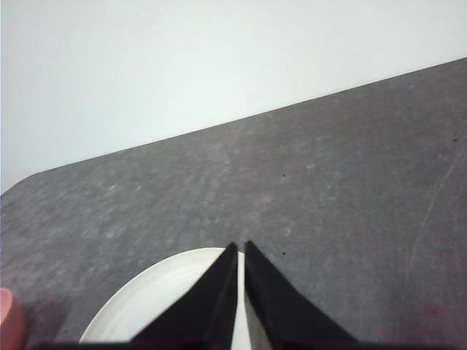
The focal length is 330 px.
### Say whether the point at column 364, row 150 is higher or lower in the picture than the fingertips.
Higher.

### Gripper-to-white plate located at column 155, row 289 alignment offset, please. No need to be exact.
9 cm left; 18 cm down.

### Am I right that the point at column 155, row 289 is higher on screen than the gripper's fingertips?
No.

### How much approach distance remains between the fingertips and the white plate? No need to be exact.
19 cm.

